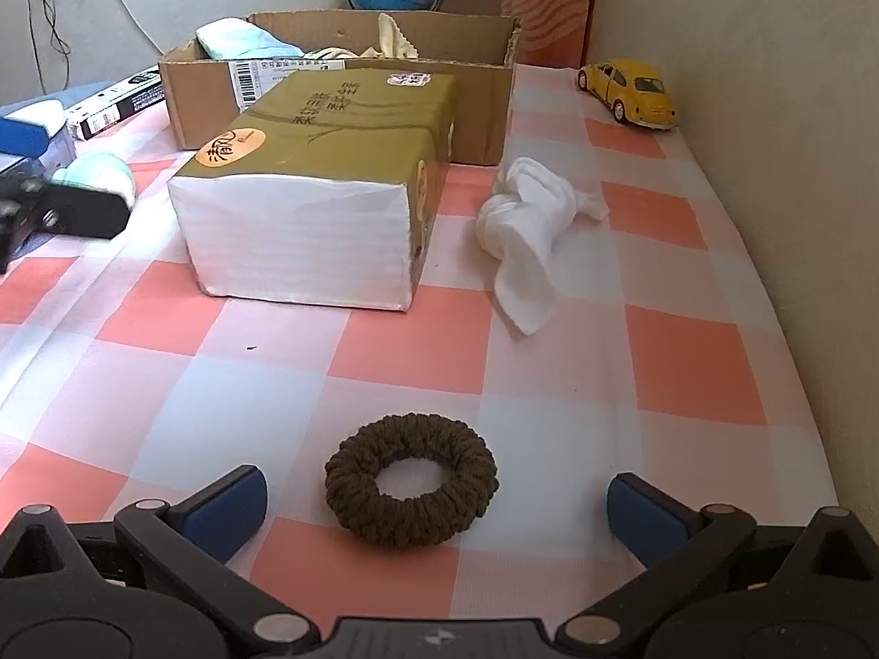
Scanning upward from the bottom edge of the image, which of the yellow toy car or the brown scrunchie do you hit last?
Answer: the yellow toy car
If the gripper drifted off the yellow toy car and ended up over the brown scrunchie, which way did it drift, right or left?
Answer: left
Picture this frame reflected across its vertical center line. On which side of the brown scrunchie, left or right, does the yellow toy car land?
Answer: left
Pulled directly away from the camera, would the yellow toy car lead the way ahead of the brown scrunchie?
Answer: yes
Lowering the maximum range of a depth filter until one of the yellow toy car or the brown scrunchie is dropped, which goes first?
Answer: the yellow toy car
